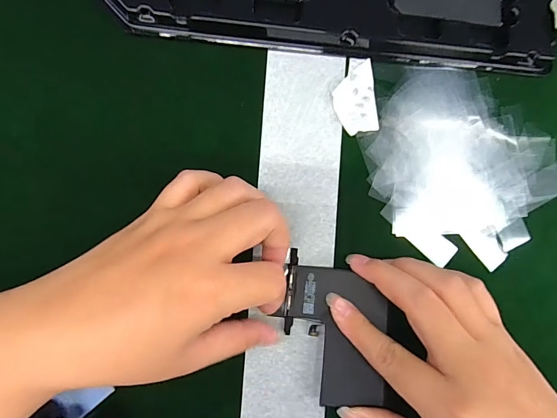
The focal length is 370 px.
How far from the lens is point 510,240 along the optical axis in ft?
0.820

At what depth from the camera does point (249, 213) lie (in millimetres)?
179

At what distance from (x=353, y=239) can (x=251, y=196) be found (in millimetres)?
78

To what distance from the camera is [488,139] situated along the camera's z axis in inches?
9.83

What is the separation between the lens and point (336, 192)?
23.4 centimetres

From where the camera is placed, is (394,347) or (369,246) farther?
(369,246)

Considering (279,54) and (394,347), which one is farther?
(279,54)

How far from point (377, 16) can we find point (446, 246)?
15.1 cm

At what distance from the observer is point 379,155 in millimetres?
240

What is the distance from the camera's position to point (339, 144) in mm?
236

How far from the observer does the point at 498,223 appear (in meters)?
0.249

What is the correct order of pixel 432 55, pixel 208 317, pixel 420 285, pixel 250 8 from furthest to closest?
pixel 432 55 → pixel 250 8 → pixel 420 285 → pixel 208 317

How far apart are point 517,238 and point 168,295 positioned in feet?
0.752

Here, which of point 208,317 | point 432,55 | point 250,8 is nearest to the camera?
point 208,317

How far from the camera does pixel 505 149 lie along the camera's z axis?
253 millimetres

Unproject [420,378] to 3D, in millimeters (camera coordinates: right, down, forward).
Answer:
(72, 85, 186)

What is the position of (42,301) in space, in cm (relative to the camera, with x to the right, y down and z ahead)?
(-10.1, 3.9, 15.8)

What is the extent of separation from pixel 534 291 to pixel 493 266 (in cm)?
3.7

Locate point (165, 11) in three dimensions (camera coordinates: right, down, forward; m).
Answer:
(-0.064, -0.111, 0.209)

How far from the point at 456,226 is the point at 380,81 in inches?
4.25

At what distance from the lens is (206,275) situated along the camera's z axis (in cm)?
15.9

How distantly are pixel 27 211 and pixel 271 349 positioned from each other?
0.582 m

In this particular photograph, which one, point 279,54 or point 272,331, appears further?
point 279,54
